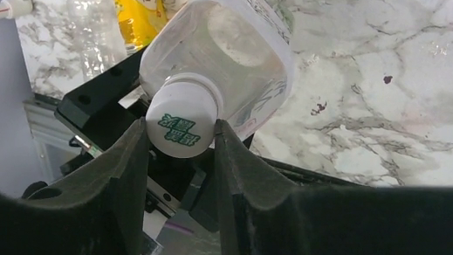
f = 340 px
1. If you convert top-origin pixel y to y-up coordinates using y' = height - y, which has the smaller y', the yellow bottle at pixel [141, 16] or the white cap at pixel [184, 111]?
the white cap
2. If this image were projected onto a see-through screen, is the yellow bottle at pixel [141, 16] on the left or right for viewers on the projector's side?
left
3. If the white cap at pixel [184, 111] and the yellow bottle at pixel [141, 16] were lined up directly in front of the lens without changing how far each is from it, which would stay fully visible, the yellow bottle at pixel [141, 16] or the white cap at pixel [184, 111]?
the white cap
